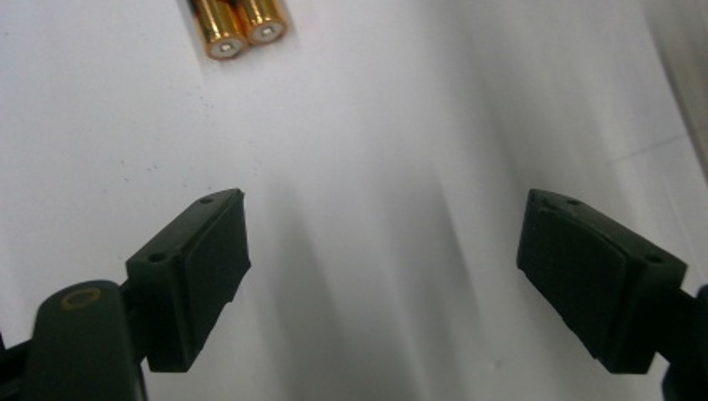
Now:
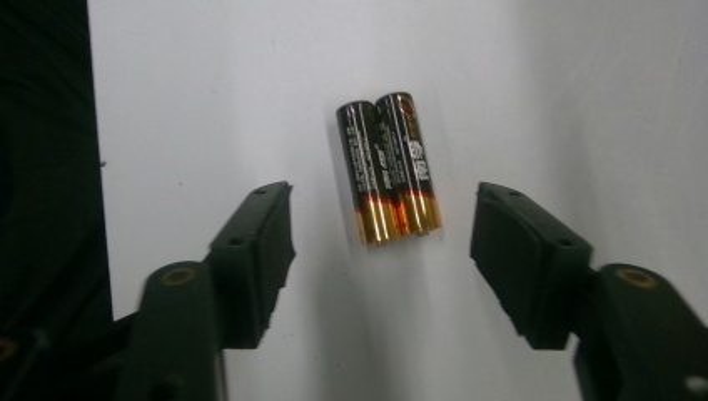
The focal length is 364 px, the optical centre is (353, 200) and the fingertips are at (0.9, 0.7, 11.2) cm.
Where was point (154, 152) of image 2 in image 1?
out of view
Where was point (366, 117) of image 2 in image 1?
out of view
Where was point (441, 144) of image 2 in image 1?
out of view
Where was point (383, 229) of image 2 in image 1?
[221, 27]
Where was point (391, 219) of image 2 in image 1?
[230, 18]
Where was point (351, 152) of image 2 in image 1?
out of view
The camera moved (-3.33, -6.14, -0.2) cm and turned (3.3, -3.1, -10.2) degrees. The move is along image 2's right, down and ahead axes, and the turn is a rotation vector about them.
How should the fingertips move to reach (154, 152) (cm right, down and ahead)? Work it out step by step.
In image 1: out of view, so can't triangulate
Depth ~ 13.6 cm
Right of the camera = (x - centre x) * depth / focal length = (154 - 353) * 13.6 / 364 = -7.4 cm
Down from the camera = (y - centre y) * depth / focal length = (152 - 200) * 13.6 / 364 = -1.8 cm
Offset = (right, down, depth) - fingertips = (-7.4, -1.8, 13.6) - (0.9, 0.7, 11.2) = (-8.3, -2.5, 2.4) cm
Between the fingers? no
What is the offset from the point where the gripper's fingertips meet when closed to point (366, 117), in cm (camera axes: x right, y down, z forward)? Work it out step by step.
In image 1: out of view, so can't triangulate
Depth ~ 12.5 cm
Right of the camera = (x - centre x) * depth / focal length = (366 - 353) * 12.5 / 364 = 0.4 cm
Down from the camera = (y - centre y) * depth / focal length = (117 - 200) * 12.5 / 364 = -2.9 cm
Offset = (right, down, depth) - fingertips = (0.4, -2.9, 12.5) - (0.9, 0.7, 11.2) = (-0.5, -3.6, 1.3) cm
Between the fingers? no
